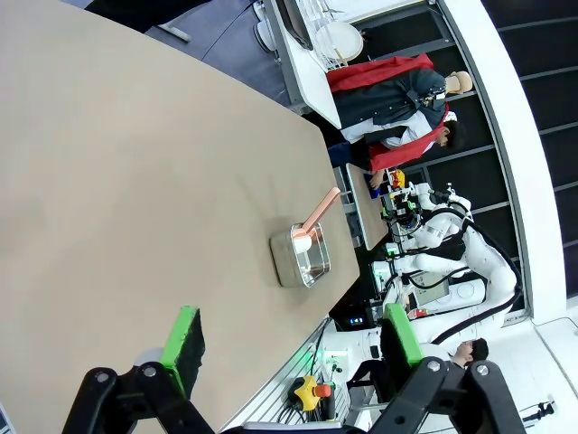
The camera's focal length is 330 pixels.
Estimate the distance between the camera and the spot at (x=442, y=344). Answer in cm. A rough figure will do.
86 centimetres.

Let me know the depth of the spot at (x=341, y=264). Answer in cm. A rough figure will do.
105 centimetres.

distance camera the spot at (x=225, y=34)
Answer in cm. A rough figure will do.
251 centimetres.

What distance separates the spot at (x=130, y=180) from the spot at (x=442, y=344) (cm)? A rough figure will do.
92 centimetres.

